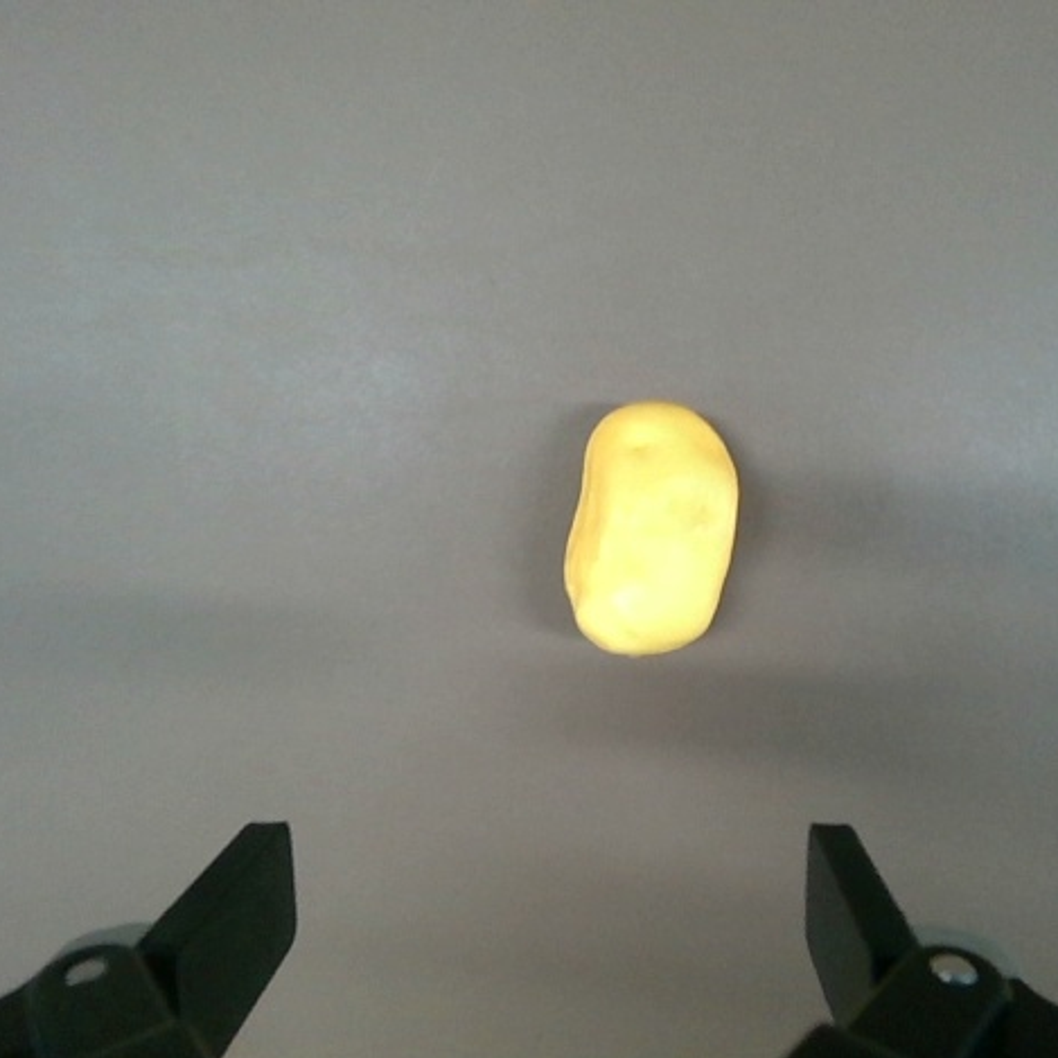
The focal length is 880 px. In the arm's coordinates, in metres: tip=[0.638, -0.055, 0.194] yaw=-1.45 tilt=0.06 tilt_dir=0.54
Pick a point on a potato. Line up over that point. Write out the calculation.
Potato: at (653, 535)
Spot straight below the gripper: (592, 691)
Gap right in the picture ≈ 0.024 m
Gap up in the picture ≈ 0.063 m
Picture right, in the arm's axes = (cos(yaw), sin(yaw)) = (cos(-1.45), sin(-1.45)) = (0.121, -0.993)
Picture up, in the arm's axes = (-sin(yaw), cos(yaw)) = (0.993, 0.121)
Move = gap right * picture right + gap up * picture up = 0.024 * (0.121, -0.993) + 0.063 * (0.993, 0.121) = (0.065, -0.016) m
New position = tip + move = (0.638, -0.055) + (0.065, -0.016) = (0.703, -0.071) m
Distance to move = sqrt(0.065^2 + (-0.016)^2) = 0.067 m
Lined up before moving (within 0.02 m)? 0.067 >= 0.02, so no
